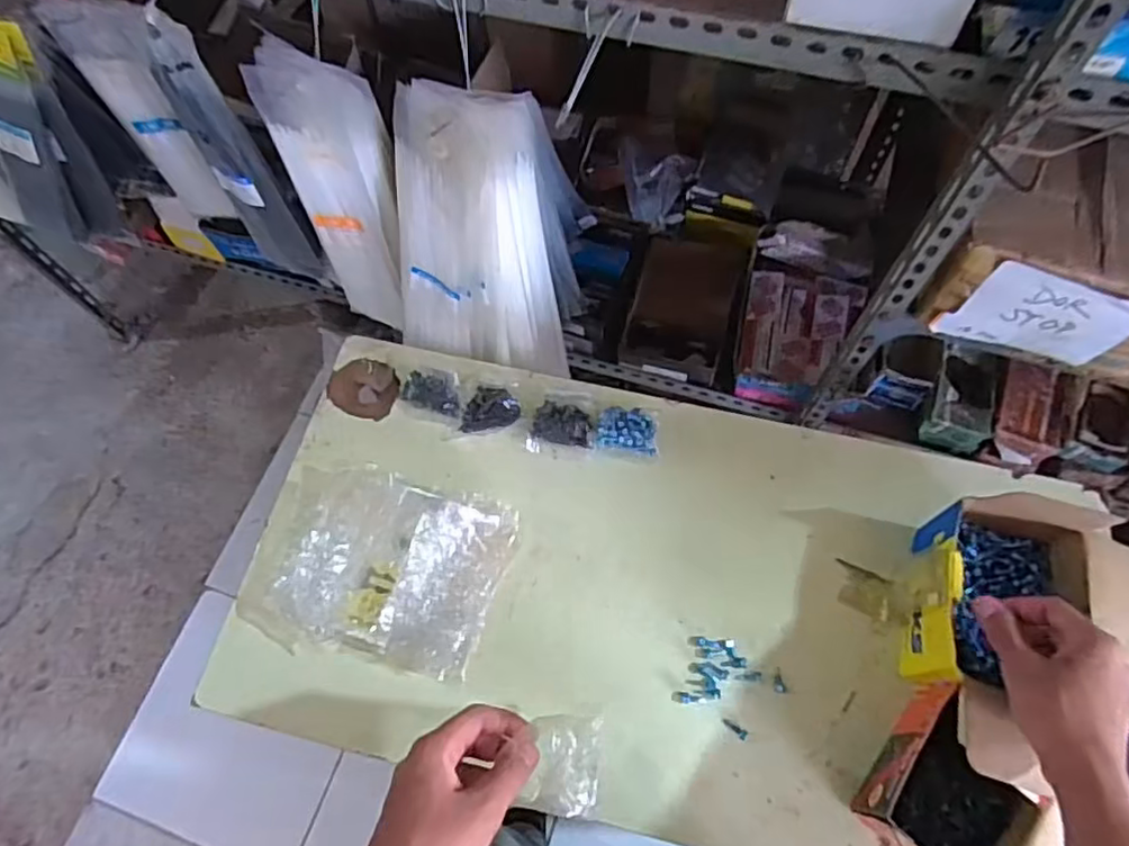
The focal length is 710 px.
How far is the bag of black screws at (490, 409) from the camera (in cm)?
73.7
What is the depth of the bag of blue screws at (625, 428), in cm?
71.0
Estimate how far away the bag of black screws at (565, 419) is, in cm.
72.6
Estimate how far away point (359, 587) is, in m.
0.63
